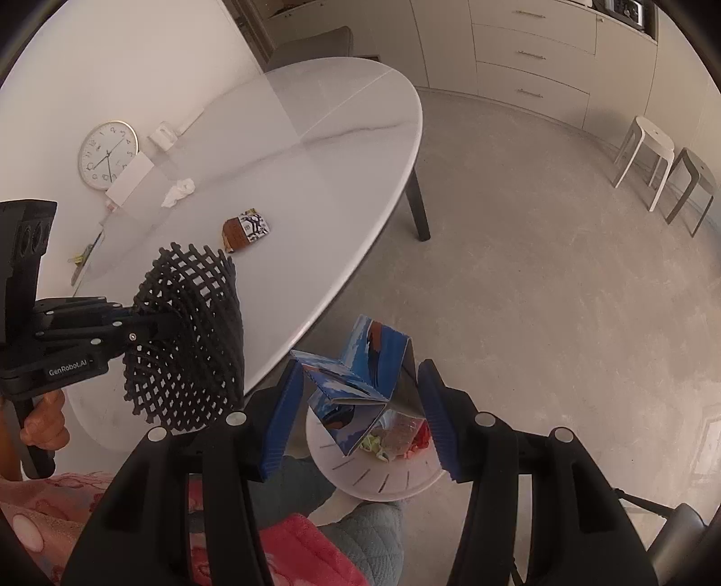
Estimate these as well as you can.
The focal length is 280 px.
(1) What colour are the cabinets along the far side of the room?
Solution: White or off-white
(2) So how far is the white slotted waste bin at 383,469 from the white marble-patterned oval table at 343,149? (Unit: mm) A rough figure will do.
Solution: 586
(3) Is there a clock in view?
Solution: Yes, there is.
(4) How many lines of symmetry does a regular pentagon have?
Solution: A regular pentagon has five lines of symmetry.
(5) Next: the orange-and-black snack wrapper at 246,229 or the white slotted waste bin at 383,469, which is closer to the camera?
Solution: orange-and-black snack wrapper
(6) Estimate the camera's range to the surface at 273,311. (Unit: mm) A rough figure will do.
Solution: 277
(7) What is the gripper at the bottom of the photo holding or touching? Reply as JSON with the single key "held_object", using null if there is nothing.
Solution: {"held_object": "folded printed cardboard carton"}
